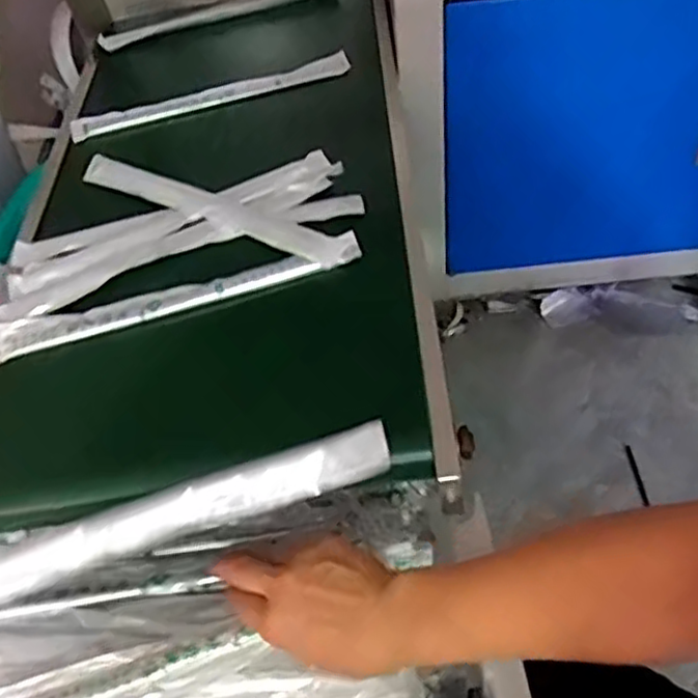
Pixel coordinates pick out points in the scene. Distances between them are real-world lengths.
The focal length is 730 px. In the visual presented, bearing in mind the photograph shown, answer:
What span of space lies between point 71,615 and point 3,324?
0.222 metres

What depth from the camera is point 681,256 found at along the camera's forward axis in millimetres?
964

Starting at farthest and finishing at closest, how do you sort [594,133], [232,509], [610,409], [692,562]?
[610,409] > [594,133] > [232,509] > [692,562]

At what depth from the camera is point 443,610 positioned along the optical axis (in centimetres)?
39.5

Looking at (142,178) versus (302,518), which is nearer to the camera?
(302,518)

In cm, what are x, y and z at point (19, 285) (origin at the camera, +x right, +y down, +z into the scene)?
(-26.3, -5.2, 60.1)

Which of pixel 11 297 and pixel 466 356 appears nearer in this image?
pixel 11 297

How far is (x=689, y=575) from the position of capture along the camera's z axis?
327 millimetres

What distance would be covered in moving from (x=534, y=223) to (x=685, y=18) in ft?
1.106

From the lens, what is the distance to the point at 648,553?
33.9 cm

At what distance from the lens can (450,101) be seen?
797 mm

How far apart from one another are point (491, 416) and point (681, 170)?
0.398 metres

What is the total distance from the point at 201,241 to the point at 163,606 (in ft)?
0.915

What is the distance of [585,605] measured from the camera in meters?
0.360

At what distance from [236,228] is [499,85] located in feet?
1.213

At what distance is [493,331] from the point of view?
1.088m

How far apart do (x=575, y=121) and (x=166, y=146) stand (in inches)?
18.53

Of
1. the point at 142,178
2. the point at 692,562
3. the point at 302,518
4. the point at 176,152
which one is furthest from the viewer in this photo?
the point at 176,152

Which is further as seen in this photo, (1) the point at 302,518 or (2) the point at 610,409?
(2) the point at 610,409

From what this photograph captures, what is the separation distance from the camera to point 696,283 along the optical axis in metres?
1.096

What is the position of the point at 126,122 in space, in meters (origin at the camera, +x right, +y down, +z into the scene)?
(-0.224, -0.229, 0.739)

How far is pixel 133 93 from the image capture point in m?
0.863

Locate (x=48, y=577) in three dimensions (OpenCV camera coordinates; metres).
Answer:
(-0.185, 0.140, 0.476)
